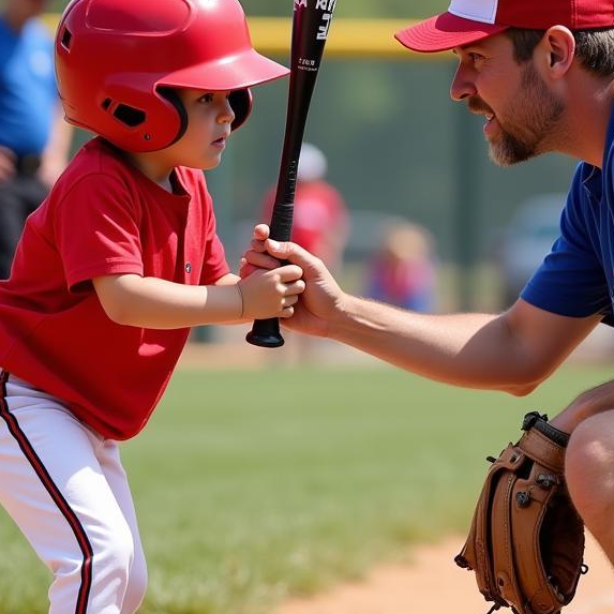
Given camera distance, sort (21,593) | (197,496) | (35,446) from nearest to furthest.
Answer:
(35,446) < (21,593) < (197,496)

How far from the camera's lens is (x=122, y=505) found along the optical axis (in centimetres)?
702

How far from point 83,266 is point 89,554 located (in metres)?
0.59

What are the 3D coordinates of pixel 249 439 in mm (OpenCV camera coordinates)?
(-327, 750, 17884)

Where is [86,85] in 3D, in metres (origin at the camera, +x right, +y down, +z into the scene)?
(-0.47, -0.47, 6.76)

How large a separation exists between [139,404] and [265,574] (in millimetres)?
4330

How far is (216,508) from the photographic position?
43.1 ft

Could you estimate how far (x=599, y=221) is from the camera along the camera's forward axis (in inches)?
272

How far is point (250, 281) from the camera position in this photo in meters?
6.95

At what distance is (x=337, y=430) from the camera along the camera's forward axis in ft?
63.2

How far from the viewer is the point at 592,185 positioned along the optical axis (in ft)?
22.9

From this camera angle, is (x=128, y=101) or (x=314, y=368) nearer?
(x=128, y=101)

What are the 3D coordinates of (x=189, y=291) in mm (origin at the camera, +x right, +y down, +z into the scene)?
(-242, -31, 6505)

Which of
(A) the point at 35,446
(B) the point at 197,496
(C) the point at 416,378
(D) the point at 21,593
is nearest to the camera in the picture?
(A) the point at 35,446

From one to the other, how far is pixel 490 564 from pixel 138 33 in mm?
1364

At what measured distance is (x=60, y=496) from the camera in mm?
6499

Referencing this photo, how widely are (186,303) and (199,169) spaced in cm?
100

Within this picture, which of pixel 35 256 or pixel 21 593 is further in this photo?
pixel 21 593

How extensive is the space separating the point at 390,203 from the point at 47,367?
37.3m

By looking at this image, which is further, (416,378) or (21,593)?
(416,378)

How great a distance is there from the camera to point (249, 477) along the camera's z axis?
590 inches

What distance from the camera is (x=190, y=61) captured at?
22.2 feet

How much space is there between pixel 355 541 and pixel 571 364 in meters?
18.8
